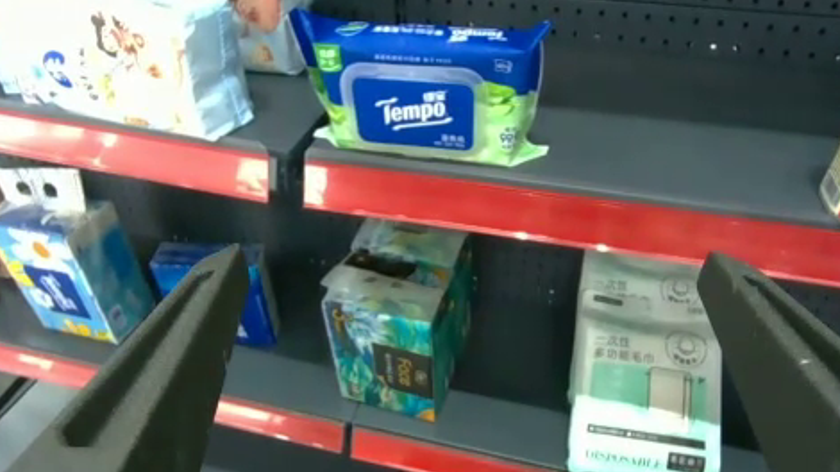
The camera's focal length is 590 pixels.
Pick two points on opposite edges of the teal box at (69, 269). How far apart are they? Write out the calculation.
Real size: about 15.4 cm
Opposite edges: (23, 293), (127, 241)
Apparent size = sqrt((127 - 23)^2 + (293 - 241)^2) = 116 px
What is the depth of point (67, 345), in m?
0.81
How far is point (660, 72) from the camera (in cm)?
61.2
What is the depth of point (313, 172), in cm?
48.3
